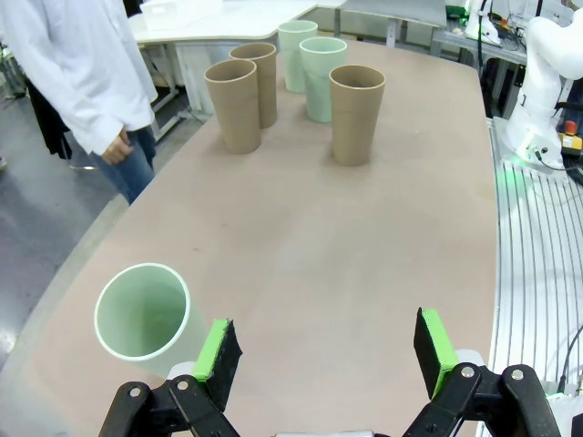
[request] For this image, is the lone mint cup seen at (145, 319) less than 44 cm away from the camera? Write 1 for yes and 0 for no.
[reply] 1
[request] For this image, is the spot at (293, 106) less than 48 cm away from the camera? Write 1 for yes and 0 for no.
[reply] 0
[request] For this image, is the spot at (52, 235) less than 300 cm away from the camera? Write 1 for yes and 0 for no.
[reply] 1
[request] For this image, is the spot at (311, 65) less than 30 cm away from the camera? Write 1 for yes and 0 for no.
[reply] 0
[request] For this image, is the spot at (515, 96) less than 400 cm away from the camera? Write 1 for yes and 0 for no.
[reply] 1
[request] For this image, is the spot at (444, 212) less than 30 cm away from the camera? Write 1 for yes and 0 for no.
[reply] 0
